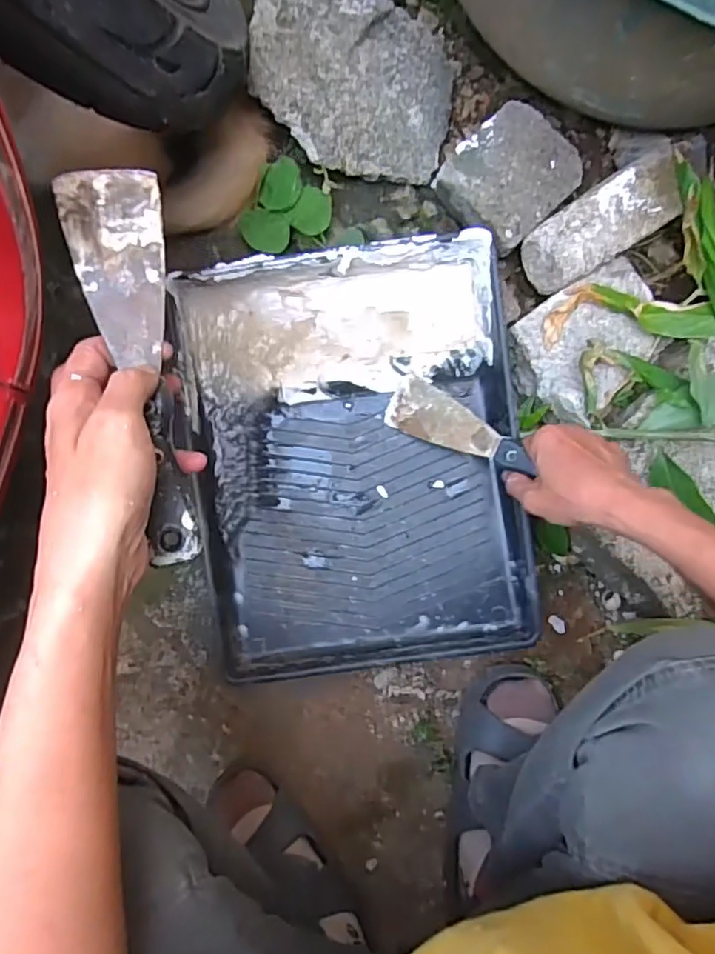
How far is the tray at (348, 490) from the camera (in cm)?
51.6
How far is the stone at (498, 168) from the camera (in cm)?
58.8
